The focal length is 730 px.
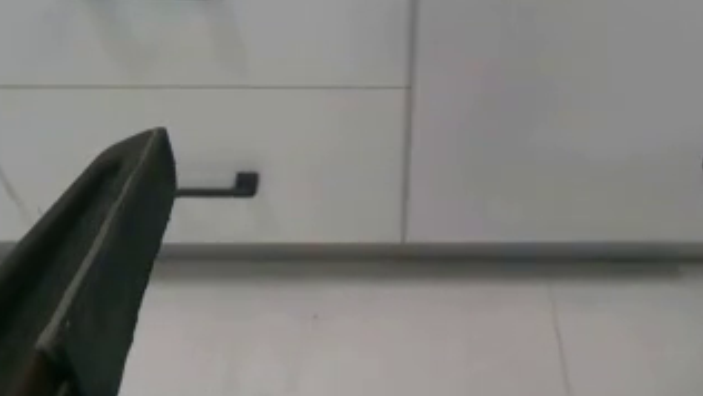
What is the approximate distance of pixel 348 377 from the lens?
79.1cm

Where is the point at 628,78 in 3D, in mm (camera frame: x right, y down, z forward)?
(226, -97, 582)

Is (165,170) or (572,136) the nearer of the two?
(165,170)

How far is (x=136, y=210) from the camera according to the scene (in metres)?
0.12

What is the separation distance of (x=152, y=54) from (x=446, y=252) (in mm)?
442

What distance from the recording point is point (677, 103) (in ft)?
1.99

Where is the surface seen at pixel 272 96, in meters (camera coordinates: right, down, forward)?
(-0.064, -0.082, 0.599)

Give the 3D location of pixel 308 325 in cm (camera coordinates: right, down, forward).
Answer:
(-4.9, 14.4, 82.8)

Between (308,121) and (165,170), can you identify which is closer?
(165,170)

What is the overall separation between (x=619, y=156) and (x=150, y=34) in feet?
1.38

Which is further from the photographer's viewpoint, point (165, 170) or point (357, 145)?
point (357, 145)

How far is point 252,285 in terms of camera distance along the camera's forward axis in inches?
33.81

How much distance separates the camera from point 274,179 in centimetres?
68.5

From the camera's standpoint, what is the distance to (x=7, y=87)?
1.946 feet

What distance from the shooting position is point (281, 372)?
2.614 ft

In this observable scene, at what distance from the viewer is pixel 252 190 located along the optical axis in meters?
0.67

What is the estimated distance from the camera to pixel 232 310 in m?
0.84

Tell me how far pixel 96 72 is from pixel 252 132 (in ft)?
0.44

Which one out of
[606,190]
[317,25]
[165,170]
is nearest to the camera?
[165,170]

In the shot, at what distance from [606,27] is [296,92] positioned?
0.811 feet

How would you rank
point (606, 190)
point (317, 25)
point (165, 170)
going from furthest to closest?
1. point (606, 190)
2. point (317, 25)
3. point (165, 170)

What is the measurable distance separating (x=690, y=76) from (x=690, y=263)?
14.29 inches

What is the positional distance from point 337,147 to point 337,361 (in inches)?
10.62
